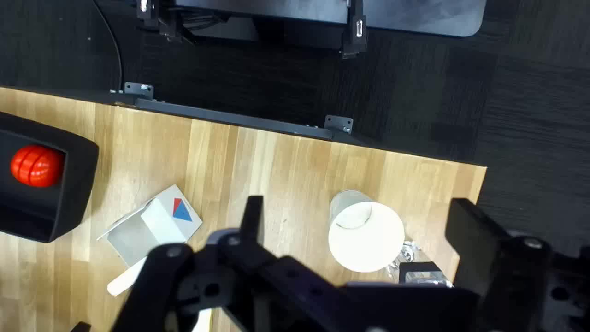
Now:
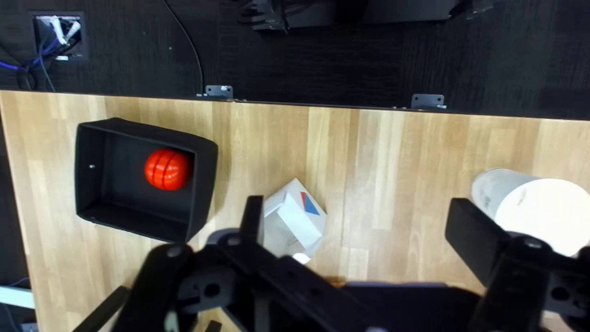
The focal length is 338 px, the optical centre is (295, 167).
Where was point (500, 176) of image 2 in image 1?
[345, 197]
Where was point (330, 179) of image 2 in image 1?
[208, 188]
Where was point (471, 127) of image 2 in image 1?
[332, 153]
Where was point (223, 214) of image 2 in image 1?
[100, 215]
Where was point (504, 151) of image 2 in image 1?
[357, 175]
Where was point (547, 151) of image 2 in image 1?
[390, 178]
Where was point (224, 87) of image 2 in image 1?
[144, 86]
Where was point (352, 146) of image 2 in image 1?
[230, 160]
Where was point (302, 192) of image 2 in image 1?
[177, 199]
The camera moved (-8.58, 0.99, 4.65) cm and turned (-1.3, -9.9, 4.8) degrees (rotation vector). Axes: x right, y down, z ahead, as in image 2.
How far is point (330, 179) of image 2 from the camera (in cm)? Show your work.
In image 1: (208, 188)
Lens distortion: small
Without the rotation = (208, 188) rotated by (1.3, 9.9, -4.8) degrees = (270, 184)
Disparity in x = 270 - 330 = -60 px
Pixels from centre = 270 - 295 = -25 px
Depth = (focal length × move right - pixels from centre × move ahead) / disparity = (338 × (-8.58) - (-25) × 4.65) / (-60) = (-2900.04 - (-116.25)) / (-60) = -2783.79 / (-60) = 46.4 cm
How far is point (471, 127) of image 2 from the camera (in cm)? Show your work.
In image 1: (332, 153)
Lens distortion: small
Without the rotation = (332, 153) rotated by (1.3, 9.9, -4.8) degrees = (391, 139)
Disparity in x = 391 - 471 = -80 px
Pixels from centre = 391 - 295 = 96 px
Depth = (focal length × move right - pixels from centre × move ahead) / disparity = (338 × (-8.58) - 96 × 4.65) / (-80) = (-2900.04 - 446.4) / (-80) = -3346.44 / (-80) = 41.8 cm
